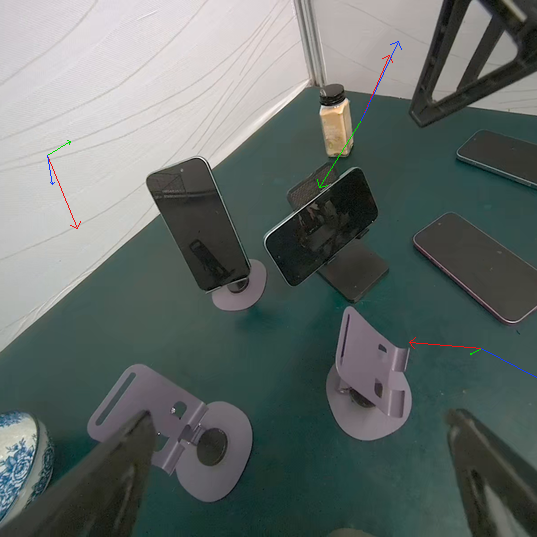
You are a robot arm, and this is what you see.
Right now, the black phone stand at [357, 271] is 310 millimeters from the gripper tips.
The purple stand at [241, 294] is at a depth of 429 millimeters.
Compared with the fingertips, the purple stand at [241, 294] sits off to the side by 78 millimeters left.
